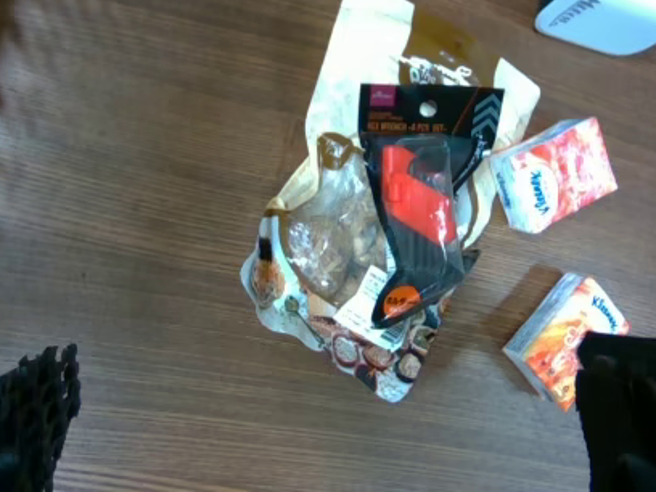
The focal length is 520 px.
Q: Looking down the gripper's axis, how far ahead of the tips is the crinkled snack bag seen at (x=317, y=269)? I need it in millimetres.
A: Around 172 mm forward.
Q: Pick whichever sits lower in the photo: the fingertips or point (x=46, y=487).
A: Point (x=46, y=487) is lower in the photo.
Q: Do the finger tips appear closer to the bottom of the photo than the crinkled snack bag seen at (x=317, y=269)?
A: Yes.
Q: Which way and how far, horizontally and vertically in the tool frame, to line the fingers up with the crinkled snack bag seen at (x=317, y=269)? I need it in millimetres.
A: Go 3 mm left and 87 mm down.
